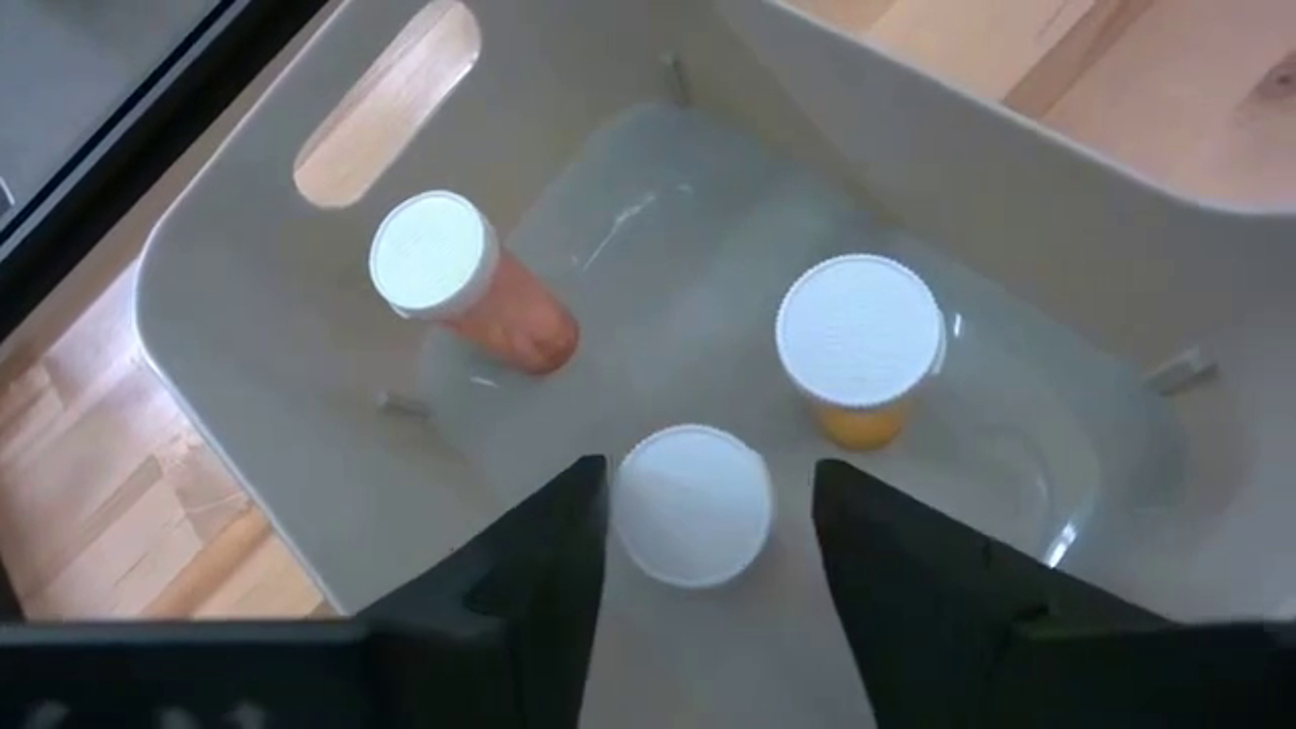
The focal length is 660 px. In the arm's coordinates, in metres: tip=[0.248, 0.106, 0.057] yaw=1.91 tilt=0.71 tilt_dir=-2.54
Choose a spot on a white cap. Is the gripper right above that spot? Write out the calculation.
White cap: at (434, 254)
Where the gripper would land: (718, 488)
Offset right in the picture ≈ -0.058 m
Offset up in the picture ≈ 0.050 m
Picture right, in the arm's axes = (cos(yaw), sin(yaw)) = (cos(1.91), sin(1.91)) = (-0.333, 0.943)
Picture up, in the arm's axes = (-sin(yaw), cos(yaw)) = (-0.943, -0.333)
Move = offset right * picture right + offset up * picture up = -0.058 * (-0.333, 0.943) + 0.050 * (-0.943, -0.333) = (-0.028, -0.071) m
Target = tip + move = (0.248, 0.106) + (-0.028, -0.071) = (0.220, 0.035) m
Length of the move = sqrt((-0.028)^2 + (-0.071)^2) = 0.076 m
Lined up (within 0.02 m)? 0.076 >= 0.02, so no
